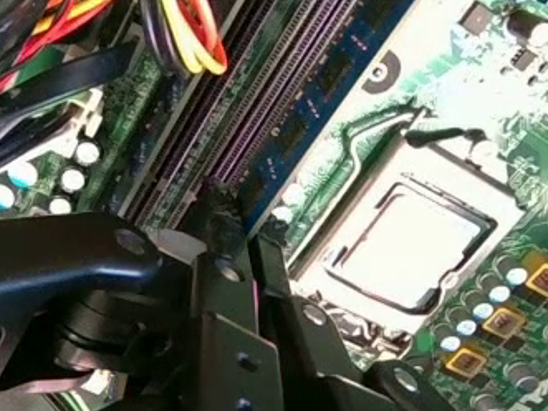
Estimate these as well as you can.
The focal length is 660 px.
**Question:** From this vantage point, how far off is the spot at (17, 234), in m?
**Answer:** around 0.096 meters

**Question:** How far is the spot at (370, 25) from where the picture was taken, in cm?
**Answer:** around 15.6 centimeters

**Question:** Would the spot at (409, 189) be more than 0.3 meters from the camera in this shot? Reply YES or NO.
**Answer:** NO

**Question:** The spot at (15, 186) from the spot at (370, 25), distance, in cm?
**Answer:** around 9.8 centimeters

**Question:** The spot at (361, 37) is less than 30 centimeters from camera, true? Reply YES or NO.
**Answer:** YES

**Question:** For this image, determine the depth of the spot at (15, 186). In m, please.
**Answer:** around 0.171 meters

